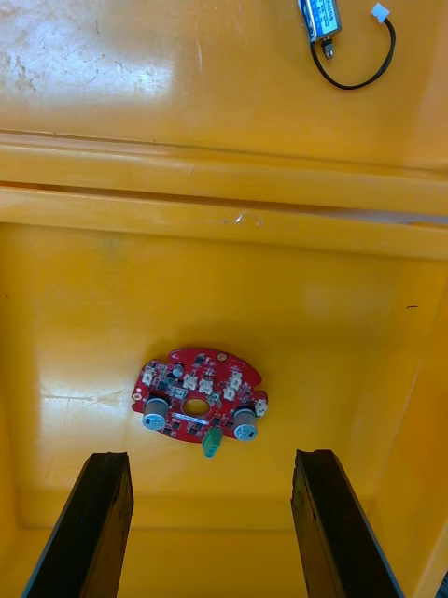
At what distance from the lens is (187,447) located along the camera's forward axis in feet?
0.92

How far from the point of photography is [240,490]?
29.7 cm

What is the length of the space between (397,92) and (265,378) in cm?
19.3

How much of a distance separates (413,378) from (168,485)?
20.5 cm

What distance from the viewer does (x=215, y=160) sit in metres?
0.19

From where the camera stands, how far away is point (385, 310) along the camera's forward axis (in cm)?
24.6

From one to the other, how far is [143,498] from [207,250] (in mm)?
212

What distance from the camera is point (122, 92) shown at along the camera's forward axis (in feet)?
0.64

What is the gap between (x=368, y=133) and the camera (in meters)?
0.21

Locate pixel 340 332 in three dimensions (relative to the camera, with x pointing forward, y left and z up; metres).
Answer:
(0.250, -0.085, -0.029)

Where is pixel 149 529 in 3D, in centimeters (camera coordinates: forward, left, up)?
(30.8, 5.6, -20.3)

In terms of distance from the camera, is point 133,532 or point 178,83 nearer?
point 178,83

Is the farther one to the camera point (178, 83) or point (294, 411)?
point (294, 411)

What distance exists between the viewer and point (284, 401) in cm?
26.8

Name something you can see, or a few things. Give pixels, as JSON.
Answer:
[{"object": "bin wall", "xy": [224, 169]}]

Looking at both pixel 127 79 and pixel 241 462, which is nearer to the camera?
pixel 127 79

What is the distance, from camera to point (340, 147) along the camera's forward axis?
210 millimetres

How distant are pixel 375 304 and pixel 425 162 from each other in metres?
0.09
